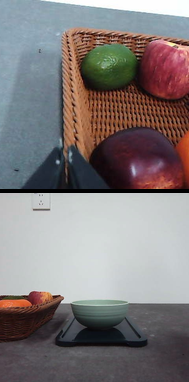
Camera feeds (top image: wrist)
foreground pick, the dark red apple at (139,165) vs the basket at (133,106) = dark red apple
width of the lime-like green fruit at (109,66) in scene (centimetres) = 7.1
distance from the basket at (133,106) to the dark red apple at (139,165) (centimetres) = 16.1
